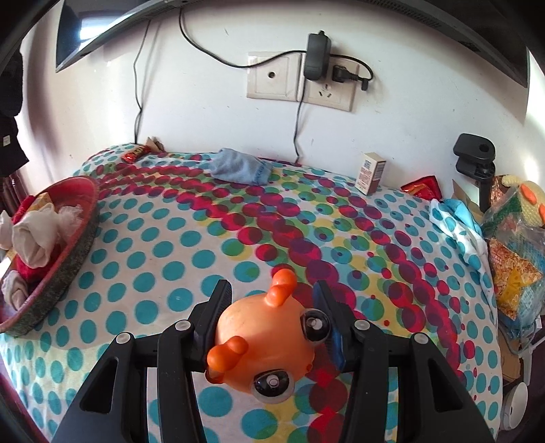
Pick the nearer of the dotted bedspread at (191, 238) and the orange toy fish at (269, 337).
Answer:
the orange toy fish
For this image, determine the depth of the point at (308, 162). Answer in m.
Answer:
0.349 m
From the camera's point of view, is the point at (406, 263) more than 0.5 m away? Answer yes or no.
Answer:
no
